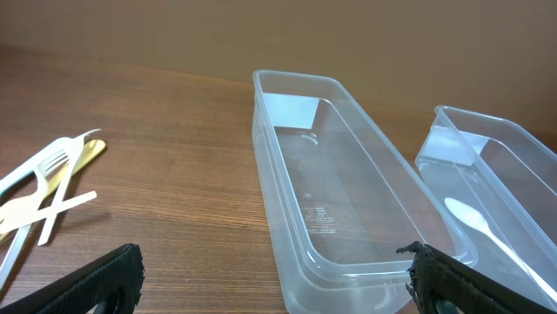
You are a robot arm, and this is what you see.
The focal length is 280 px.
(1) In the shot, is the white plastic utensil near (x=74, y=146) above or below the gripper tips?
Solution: Above.
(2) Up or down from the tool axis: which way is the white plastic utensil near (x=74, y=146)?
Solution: Down.
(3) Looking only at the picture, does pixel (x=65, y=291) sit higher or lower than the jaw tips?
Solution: Lower.
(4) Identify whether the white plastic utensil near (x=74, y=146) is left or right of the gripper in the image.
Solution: Left.
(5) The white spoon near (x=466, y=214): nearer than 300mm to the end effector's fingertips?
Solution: Nope.
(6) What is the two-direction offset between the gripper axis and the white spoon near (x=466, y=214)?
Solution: Right by 25.4cm and down by 16.2cm.
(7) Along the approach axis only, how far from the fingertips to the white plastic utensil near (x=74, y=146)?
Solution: 22.8cm.
